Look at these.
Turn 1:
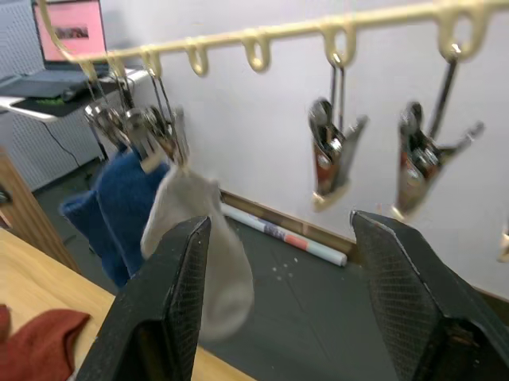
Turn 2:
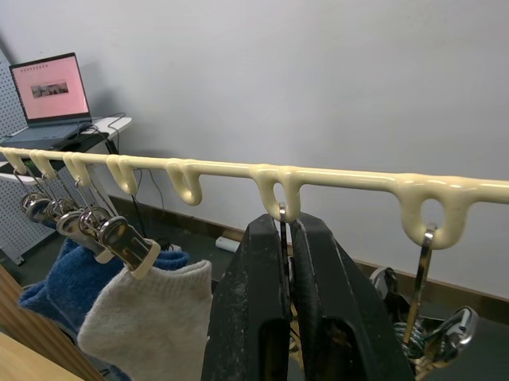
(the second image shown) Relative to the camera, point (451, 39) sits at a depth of 24.1 inches.
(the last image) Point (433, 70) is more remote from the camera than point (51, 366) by 12.9 inches.
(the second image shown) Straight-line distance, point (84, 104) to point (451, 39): 41.6 inches.
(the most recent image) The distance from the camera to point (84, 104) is 41.2 inches.
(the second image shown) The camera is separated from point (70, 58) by 39.6 inches.
